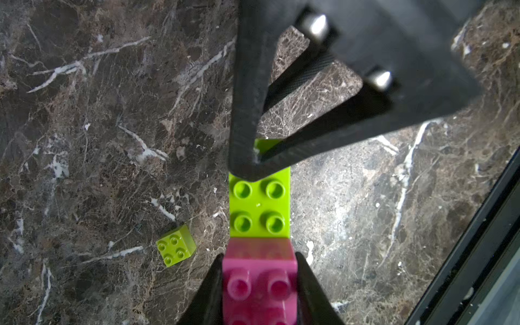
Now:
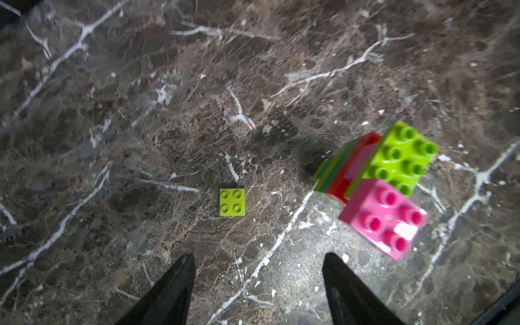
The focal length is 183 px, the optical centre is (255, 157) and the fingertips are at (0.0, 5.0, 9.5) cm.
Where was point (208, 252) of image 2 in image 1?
[179, 298]
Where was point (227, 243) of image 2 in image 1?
[193, 282]
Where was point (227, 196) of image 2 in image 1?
[164, 247]
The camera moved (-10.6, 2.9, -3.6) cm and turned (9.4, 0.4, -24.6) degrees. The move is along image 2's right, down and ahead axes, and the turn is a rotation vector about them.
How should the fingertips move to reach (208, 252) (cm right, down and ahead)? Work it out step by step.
In image 1: (179, 298)
Lens distortion: small
With the camera's turn undone = (179, 298) rotated by (-9.4, -0.4, 24.6) degrees = (101, 298)
Disparity in x = 101 − 208 = -107 px
Pixels from centre = 101 − 255 = -154 px
Depth = (focal length × move right − pixels from centre × move ahead) ÷ disparity = (183 × (-10.6) − (-154) × (-3.6)) ÷ (-107) = (-1939.8 − 554.4) ÷ (-107) = -2494.2 ÷ (-107) = 23.3 cm
Right of the camera ≈ -5.9 cm
Down from the camera ≈ 11.4 cm
Offset = (right, down, depth) − fingertips = (-5.9, 11.4, 23.3) − (0.0, 5.0, 9.5) = (-5.9, 6.4, 13.8) cm
If I closed now, would that point be between the fingertips? no
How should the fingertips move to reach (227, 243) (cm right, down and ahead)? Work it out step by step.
In image 1: (193, 282)
Lens distortion: small
With the camera's turn undone = (193, 282) rotated by (-9.4, -0.4, 24.6) degrees = (125, 287)
Disparity in x = 125 − 227 = -102 px
Pixels from centre = 125 − 255 = -130 px
Depth = (focal length × move right − pixels from centre × move ahead) ÷ disparity = (183 × (-10.6) − (-130) × (-3.6)) ÷ (-102) = (-1939.8 − 468) ÷ (-102) = -2407.8 ÷ (-102) = 23.6 cm
Right of the camera ≈ -3.6 cm
Down from the camera ≈ 10.4 cm
Offset = (right, down, depth) − fingertips = (-3.6, 10.4, 23.6) − (0.0, 5.0, 9.5) = (-3.6, 5.4, 14.1) cm
If I closed now, would that point be between the fingertips? no
